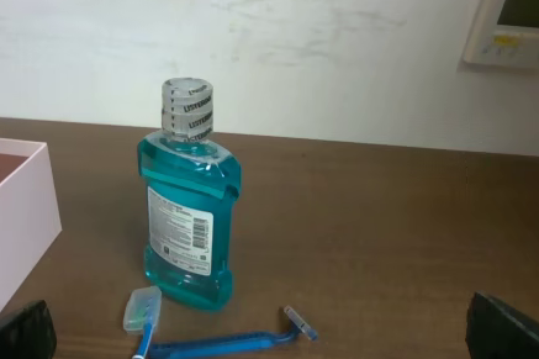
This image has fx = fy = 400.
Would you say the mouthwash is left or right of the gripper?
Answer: left
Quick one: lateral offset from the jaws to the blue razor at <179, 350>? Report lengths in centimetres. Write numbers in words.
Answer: five centimetres to the left
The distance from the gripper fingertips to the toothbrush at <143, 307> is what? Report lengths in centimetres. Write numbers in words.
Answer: twenty-three centimetres
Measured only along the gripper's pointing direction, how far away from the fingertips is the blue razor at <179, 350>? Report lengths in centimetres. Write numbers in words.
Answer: thirteen centimetres
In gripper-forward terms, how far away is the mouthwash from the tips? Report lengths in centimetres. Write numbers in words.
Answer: sixteen centimetres
